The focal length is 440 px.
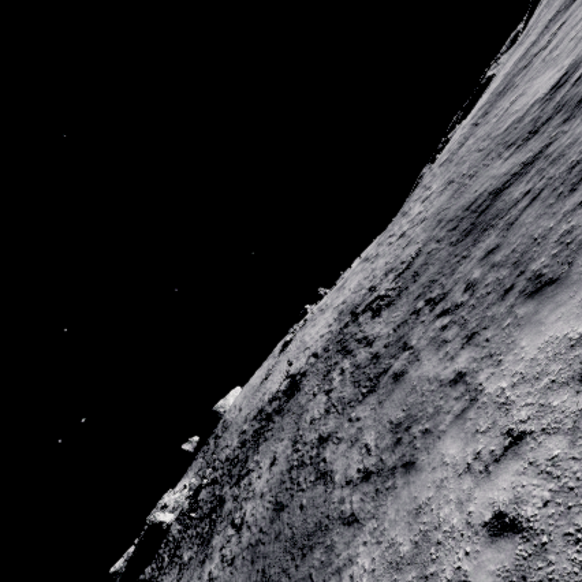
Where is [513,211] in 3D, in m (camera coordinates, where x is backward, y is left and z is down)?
(-11.25, -6.00, -2.14)

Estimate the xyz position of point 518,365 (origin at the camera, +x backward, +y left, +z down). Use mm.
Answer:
(-6290, -3456, 1127)

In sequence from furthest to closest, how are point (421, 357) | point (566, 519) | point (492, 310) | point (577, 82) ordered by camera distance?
point (577, 82), point (421, 357), point (492, 310), point (566, 519)

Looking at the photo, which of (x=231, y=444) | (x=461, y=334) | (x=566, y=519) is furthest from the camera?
(x=231, y=444)

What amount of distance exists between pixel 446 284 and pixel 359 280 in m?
18.5

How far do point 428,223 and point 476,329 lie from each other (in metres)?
13.6

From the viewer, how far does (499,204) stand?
43.2ft

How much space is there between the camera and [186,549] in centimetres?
3063

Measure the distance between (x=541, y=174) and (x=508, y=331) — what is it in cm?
571

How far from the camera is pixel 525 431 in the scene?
16.5 ft

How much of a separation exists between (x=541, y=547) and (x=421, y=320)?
10229 millimetres

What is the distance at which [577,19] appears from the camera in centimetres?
1939

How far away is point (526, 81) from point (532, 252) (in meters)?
18.5

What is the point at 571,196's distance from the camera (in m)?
7.92

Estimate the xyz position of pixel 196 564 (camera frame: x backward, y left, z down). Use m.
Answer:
(-24.21, 5.03, 14.94)

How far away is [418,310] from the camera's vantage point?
14.6m

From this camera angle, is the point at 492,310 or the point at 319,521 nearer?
the point at 492,310

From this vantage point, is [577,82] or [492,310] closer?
[492,310]

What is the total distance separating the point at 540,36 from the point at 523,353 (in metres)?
30.0

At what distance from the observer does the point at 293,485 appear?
15.5m

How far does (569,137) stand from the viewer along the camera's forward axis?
10516 mm

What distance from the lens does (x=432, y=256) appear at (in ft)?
56.6

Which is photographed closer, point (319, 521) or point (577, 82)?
point (319, 521)
